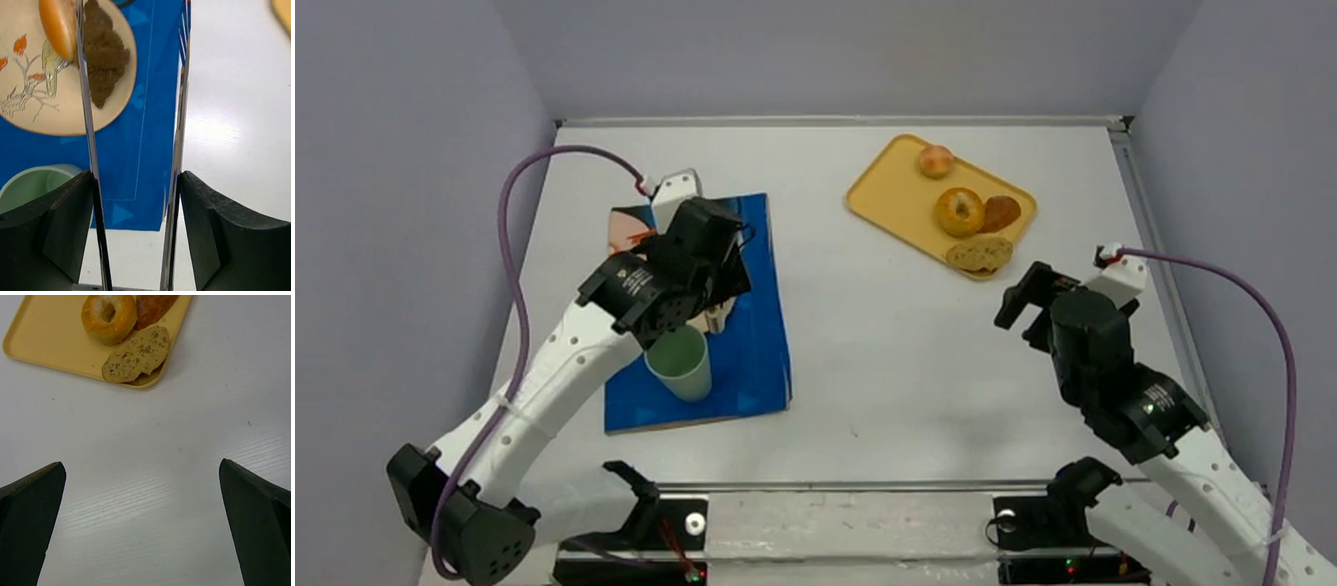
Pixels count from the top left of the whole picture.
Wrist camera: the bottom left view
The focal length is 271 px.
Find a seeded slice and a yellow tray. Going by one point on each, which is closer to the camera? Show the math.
Seeded slice: pixel (136, 355), depth ≈ 35.7 cm
Yellow tray: pixel (39, 334), depth ≈ 46.1 cm
Comparison: 35.7 < 46.1
Closer to the camera: seeded slice
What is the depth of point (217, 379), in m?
0.353
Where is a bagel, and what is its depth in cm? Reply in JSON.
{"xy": [108, 313], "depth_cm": 39.8}
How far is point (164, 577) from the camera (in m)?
0.308
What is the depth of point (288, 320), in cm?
34.7
